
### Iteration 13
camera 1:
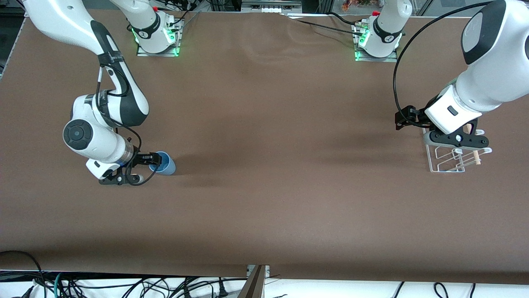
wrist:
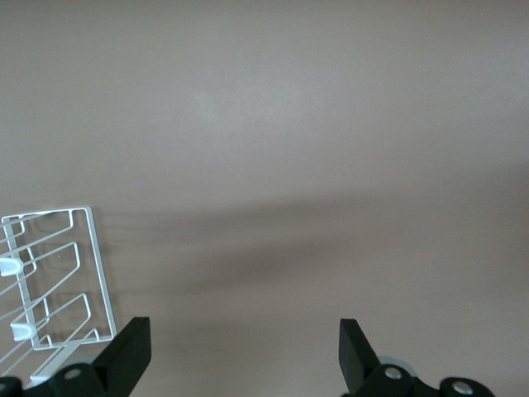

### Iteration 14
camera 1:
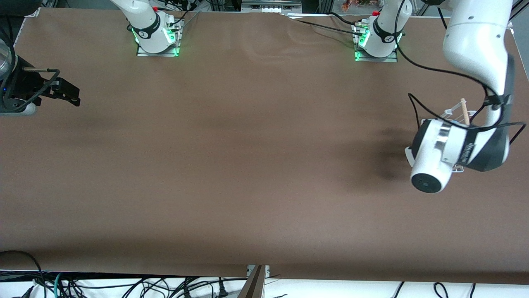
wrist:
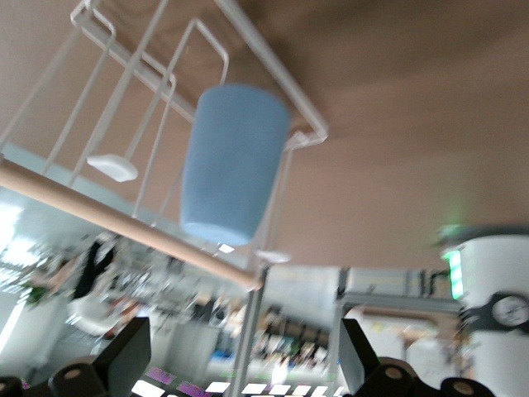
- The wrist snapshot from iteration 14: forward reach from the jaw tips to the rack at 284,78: 14.0 centimeters
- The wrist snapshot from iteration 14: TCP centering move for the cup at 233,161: 1.3 centimeters left, then 8.5 centimeters up
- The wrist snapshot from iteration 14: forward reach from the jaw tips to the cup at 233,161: 6.1 centimeters
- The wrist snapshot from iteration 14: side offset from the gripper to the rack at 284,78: 2.5 centimeters right
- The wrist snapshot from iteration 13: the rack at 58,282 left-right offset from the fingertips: 30.3 centimeters left
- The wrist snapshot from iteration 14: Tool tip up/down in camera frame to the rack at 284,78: Up
